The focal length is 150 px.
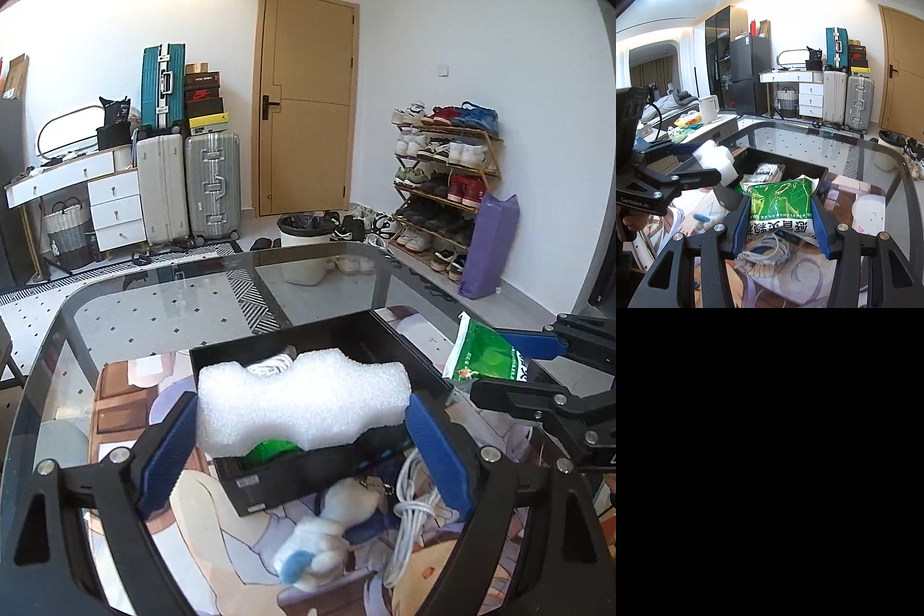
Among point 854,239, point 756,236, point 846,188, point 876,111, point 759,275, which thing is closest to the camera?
point 854,239

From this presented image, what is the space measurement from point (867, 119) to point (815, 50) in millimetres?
1108

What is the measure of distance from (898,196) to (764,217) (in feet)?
1.154

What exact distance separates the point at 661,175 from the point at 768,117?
2318 mm

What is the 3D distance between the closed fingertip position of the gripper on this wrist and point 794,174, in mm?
157

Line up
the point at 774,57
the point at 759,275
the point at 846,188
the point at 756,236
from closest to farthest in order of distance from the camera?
the point at 756,236, the point at 759,275, the point at 846,188, the point at 774,57

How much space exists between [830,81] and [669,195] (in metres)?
1.924

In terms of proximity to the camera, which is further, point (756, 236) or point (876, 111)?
point (876, 111)

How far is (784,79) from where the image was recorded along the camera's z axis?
6.174 feet

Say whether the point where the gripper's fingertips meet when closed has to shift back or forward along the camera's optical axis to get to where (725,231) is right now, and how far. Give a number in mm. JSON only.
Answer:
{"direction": "back", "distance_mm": 52}

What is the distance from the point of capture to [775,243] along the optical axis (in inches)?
7.58

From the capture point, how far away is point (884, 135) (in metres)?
0.953

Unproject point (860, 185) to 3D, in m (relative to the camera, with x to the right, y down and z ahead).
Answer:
(0.210, 0.071, 0.285)

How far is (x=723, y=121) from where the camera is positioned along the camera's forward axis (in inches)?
44.09

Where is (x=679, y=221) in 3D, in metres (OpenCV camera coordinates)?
(-0.188, 0.132, 0.233)

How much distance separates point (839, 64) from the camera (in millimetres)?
1407

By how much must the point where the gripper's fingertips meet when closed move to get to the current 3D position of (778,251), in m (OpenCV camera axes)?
(-0.001, 0.099, 0.056)

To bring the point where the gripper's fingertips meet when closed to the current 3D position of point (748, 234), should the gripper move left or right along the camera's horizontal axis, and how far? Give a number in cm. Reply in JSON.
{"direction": "left", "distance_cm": 2.8}

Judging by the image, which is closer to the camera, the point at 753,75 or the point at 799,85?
the point at 799,85

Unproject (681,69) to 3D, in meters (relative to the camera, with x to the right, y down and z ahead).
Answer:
(-2.150, -2.055, 2.595)

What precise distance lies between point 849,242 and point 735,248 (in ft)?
0.199

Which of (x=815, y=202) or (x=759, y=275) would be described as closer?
(x=815, y=202)

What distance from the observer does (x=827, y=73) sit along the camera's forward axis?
1.523 meters

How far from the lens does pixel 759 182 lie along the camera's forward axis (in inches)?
10.04

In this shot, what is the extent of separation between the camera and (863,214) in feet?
0.710

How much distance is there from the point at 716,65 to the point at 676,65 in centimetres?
191.5

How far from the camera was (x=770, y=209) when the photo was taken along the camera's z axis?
0.106 m
